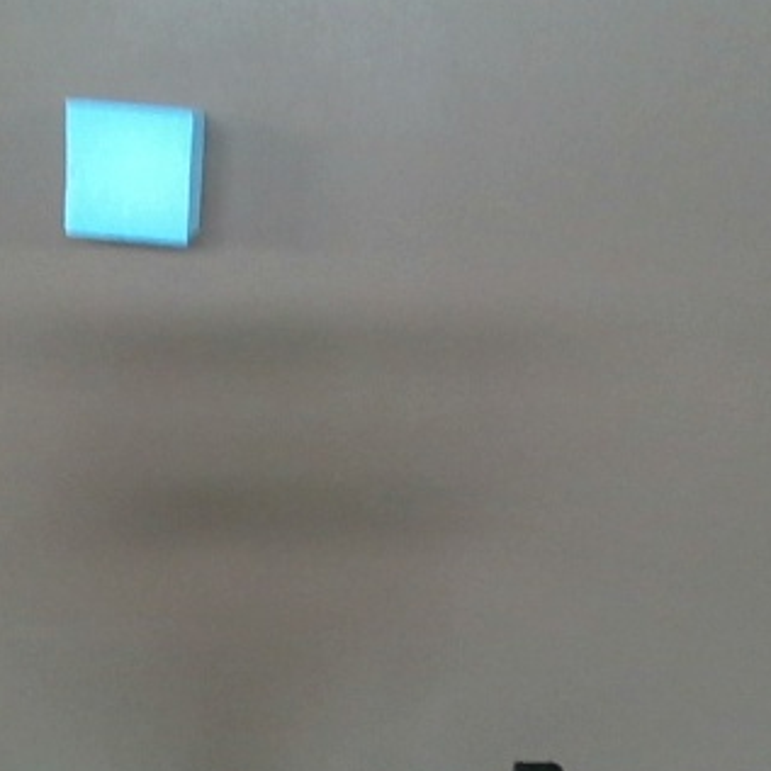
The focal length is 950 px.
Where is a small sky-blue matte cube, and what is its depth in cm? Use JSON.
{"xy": [134, 156], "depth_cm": 44.4}
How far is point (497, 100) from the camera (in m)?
0.487
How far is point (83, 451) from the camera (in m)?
0.549
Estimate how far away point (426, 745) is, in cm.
61.3
